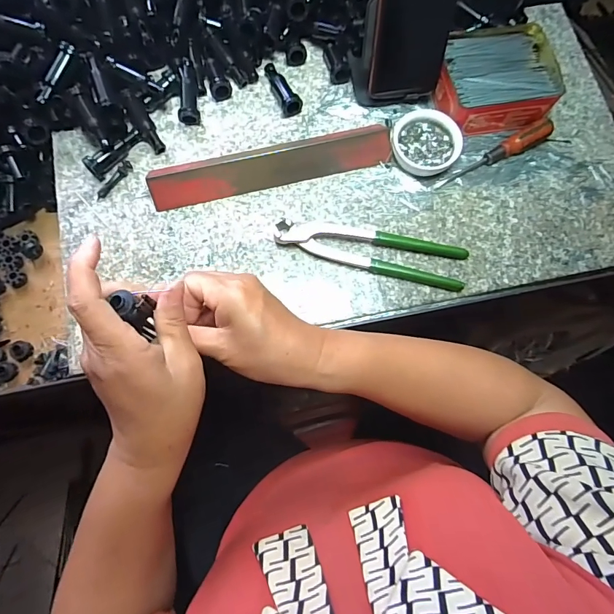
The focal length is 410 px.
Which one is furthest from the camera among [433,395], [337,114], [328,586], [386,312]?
[337,114]

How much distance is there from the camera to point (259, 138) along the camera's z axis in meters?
0.47

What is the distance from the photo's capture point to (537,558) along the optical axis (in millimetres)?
226

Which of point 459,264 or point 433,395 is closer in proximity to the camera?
point 433,395

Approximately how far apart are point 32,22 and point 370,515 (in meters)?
0.57

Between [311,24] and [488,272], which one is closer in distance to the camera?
[488,272]

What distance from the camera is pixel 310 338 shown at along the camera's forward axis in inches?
11.83

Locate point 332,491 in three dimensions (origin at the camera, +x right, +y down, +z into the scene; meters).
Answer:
(0.024, 0.170, 0.378)

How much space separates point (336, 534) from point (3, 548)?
124.5cm

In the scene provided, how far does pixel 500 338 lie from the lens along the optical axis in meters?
0.99

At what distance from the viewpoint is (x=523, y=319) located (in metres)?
0.94

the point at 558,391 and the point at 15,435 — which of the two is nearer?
the point at 558,391

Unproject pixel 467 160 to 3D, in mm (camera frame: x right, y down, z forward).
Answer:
(182, -166, 466)

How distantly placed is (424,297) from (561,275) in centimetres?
15.2

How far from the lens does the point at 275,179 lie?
445 millimetres

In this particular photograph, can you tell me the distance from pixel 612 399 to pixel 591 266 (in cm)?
131.3

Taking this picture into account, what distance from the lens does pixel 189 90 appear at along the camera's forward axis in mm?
454

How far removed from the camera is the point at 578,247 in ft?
1.48

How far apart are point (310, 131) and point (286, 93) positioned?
0.05 m

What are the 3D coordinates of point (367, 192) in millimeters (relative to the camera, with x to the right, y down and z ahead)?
(67, -127, 453)

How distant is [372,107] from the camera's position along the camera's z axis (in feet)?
1.57

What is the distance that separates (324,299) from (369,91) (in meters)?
0.24

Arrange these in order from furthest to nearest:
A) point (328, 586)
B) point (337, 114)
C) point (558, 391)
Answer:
point (337, 114)
point (558, 391)
point (328, 586)
